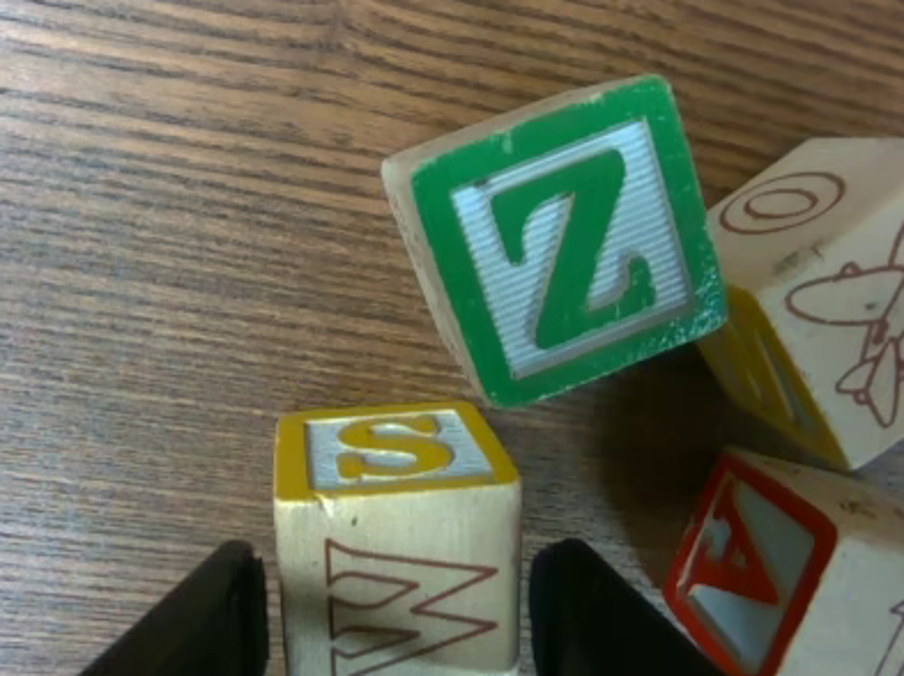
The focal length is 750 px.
Estimate the straight-line distance from the gripper tips to the green cube at x=550, y=212. Answer: 0.05 meters from the fingertips.
